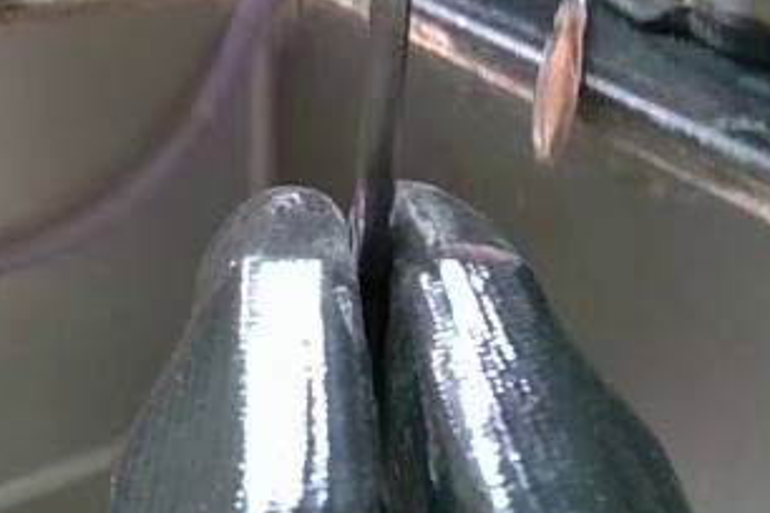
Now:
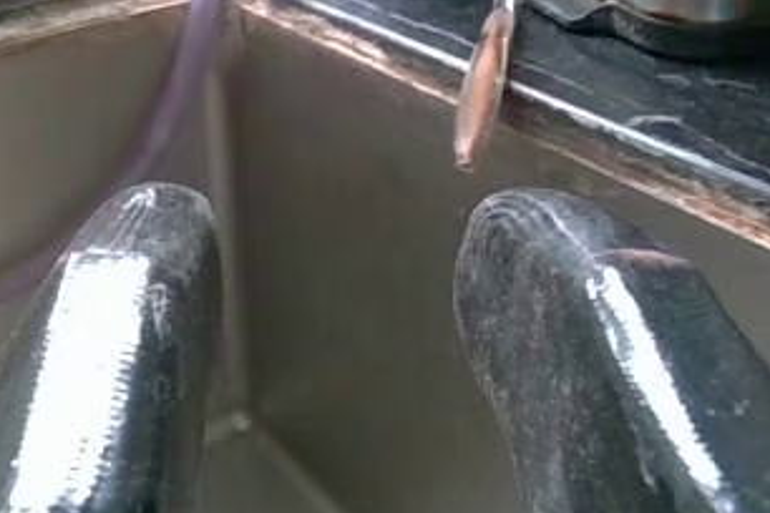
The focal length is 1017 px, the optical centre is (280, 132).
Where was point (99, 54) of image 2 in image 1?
[150, 20]
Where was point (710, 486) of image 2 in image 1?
on the gripper
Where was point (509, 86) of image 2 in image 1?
[585, 82]
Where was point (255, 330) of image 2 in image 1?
hidden
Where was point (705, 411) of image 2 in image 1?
on the gripper
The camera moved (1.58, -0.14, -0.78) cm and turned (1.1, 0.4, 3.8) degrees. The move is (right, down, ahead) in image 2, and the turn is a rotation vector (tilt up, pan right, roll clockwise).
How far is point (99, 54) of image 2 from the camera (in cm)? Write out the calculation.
Match in image 1: (150, 20)
Lens distortion: small
With the camera's turn undone = (150, 20) rotated by (-1.1, -0.4, -3.8) degrees = (137, 49)
Shift in x = 137 − 99 = 38 px
Pixels from centre = 137 − 280 = -143 px
Depth = (focal length × move right − pixels from centre × move ahead) / shift = (1017 × 1.58 − (-143) × (-0.78)) / 38 = (1606.86 − 111.54) / 38 = 1495.32 / 38 = 39.4 cm
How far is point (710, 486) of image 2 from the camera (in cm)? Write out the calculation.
Match in image 1: it moves with the camera, so can't triangulate
Depth ≈ 5.9 cm
